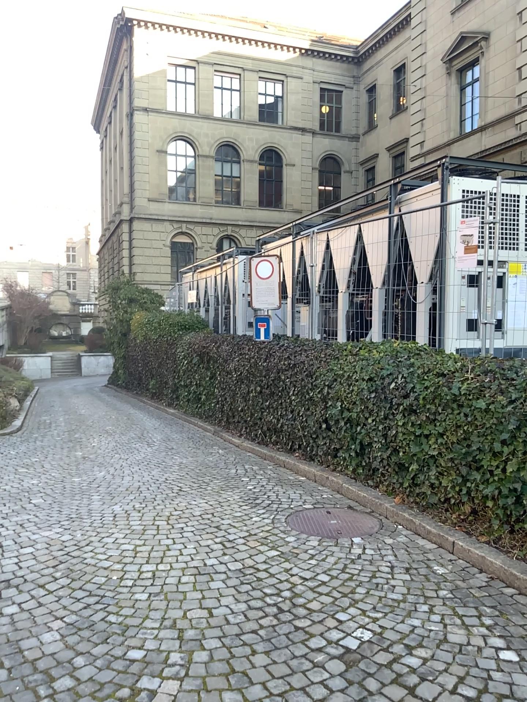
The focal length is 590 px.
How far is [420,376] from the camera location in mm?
4781

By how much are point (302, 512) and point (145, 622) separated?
1.90 m

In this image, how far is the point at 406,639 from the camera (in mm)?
2865

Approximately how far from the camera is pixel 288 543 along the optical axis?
407 centimetres

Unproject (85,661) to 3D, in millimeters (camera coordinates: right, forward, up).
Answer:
(-813, 2699, -1458)

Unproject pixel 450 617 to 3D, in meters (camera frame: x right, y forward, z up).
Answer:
(0.97, 3.05, -1.42)

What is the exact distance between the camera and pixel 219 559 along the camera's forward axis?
381 centimetres

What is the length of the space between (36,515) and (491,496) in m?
3.34

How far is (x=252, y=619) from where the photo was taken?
10.1ft

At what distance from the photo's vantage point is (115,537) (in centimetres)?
416

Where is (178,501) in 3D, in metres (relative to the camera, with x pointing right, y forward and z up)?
(-0.70, 4.93, -1.33)

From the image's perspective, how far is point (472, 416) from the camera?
13.7ft

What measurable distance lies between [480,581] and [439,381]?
1572mm

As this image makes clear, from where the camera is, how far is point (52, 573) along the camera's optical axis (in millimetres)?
3590

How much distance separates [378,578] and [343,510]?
1.28 metres

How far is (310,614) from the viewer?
311cm
